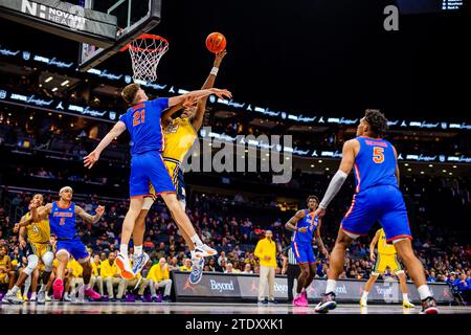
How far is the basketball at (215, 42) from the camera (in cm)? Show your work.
Endpoints: (215, 32), (215, 54)
Actual span ~ 32.5 cm
Apparent span = 54 - 32 = 22 px
Focal length ~ 510 px
Depth = focal length * actual span / apparent span = 510 * 32.5 / 22 = 753.4 cm
